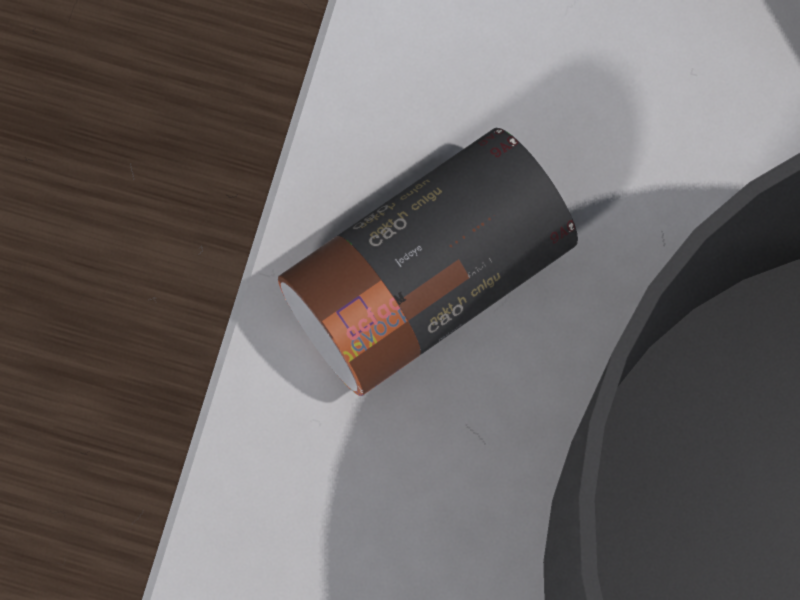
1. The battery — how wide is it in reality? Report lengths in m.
0.032 meters.
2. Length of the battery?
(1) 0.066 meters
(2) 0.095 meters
(1) 0.066 meters
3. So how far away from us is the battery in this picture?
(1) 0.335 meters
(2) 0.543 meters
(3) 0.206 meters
(2) 0.543 meters
